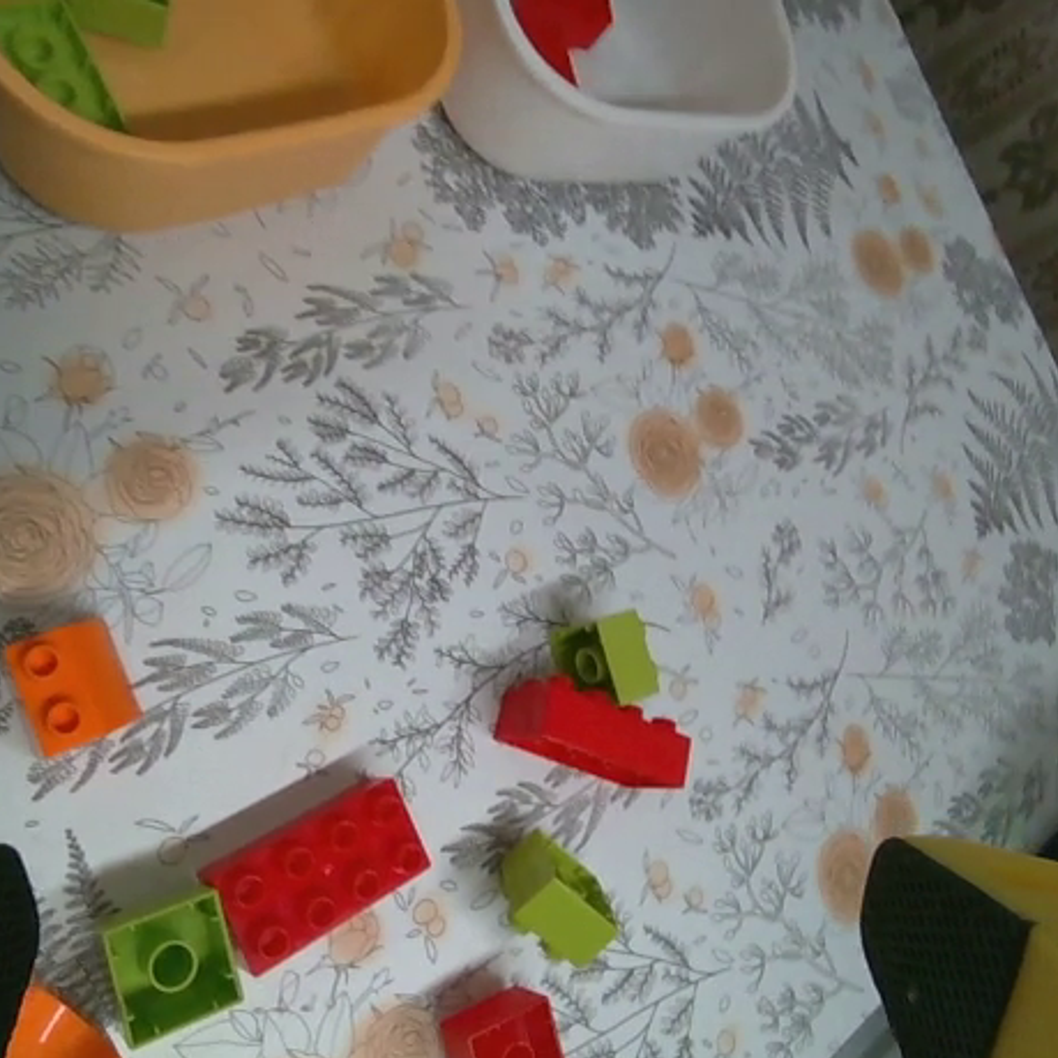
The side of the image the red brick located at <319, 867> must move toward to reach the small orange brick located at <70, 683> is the left.
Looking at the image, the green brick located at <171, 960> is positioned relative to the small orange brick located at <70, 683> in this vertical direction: down.
